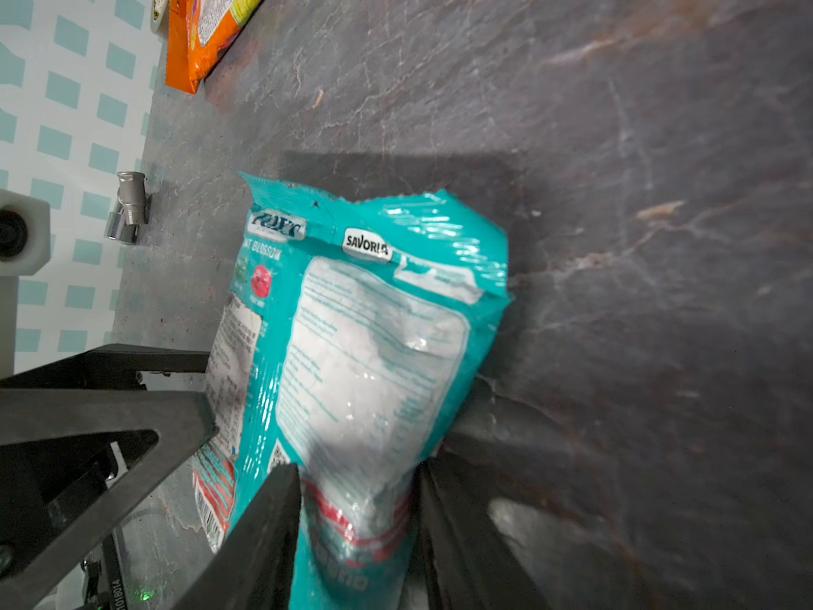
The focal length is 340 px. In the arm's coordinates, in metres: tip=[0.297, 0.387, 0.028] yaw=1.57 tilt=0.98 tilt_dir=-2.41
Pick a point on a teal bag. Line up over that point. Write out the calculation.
Teal bag: at (367, 301)
Spot straight below the gripper: (360, 490)
Offset right in the image ≈ 0.008 m
Offset up in the image ≈ 0.048 m
Image right, in the arm's axes = (cos(yaw), sin(yaw)) = (cos(1.57), sin(1.57)) = (0.001, 1.000)
Image up, in the arm's axes = (-sin(yaw), cos(yaw)) = (-1.000, 0.001)
Move = offset right × image right + offset up × image up = 0.008 × (0.001, 1.000) + 0.048 × (-1.000, 0.001) = (-0.048, 0.008) m
Target = tip + move = (0.297, 0.387) + (-0.048, 0.008) = (0.249, 0.395) m
Distance to move = √((-0.048)² + 0.008²) = 0.049 m
Lined up before moving (within 0.02 m)? 0.049 ≥ 0.02, so no
